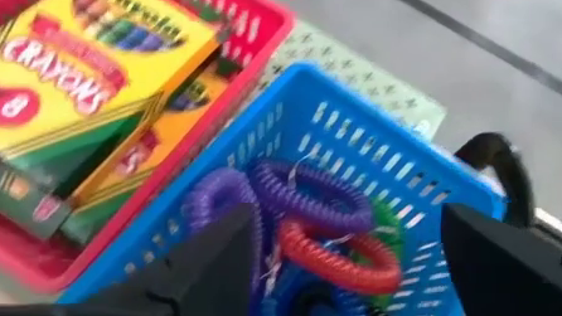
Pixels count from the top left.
how far is the blue basket seen at x=323, y=136 off the gripper centerline, left or right? 0.9 cm to the left
Along the gripper's pointing direction, how far is the fingertip plane from the blue basket seen at x=323, y=136? 9.3 cm
